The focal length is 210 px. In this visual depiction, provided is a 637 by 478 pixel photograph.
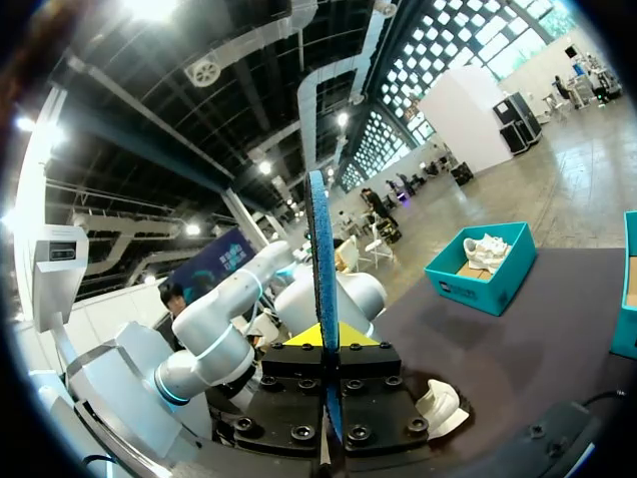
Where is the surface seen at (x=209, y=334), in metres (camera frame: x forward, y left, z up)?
(0.352, 0.221, -0.187)

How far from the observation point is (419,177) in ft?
21.475

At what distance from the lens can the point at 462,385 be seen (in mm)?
336

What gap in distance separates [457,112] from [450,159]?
191.5cm

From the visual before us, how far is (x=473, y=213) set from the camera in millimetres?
2839

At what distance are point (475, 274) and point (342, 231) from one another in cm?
613.2

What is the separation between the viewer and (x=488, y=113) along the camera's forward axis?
314.7 cm

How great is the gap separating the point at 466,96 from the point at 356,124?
4.539m

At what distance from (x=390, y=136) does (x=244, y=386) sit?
311.90 inches

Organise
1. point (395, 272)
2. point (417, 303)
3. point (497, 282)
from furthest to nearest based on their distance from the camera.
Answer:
point (395, 272) → point (417, 303) → point (497, 282)

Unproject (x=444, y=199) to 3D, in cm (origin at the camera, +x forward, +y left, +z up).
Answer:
(459.4, -315.6, 101.8)

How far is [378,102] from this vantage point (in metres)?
6.357

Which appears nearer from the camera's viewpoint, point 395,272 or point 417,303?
point 417,303

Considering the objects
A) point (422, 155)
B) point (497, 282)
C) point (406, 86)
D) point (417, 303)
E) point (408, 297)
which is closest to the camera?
point (497, 282)

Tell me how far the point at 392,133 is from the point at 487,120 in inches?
145.53

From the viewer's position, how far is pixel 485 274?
0.617m

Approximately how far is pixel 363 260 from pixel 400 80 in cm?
588.1

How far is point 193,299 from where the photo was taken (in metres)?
1.655

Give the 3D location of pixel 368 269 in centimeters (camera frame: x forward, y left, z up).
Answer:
(442.3, -106.4, -64.6)

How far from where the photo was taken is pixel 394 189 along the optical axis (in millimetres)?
6834

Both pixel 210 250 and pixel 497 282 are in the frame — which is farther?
pixel 210 250

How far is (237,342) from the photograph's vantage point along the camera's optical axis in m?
0.386
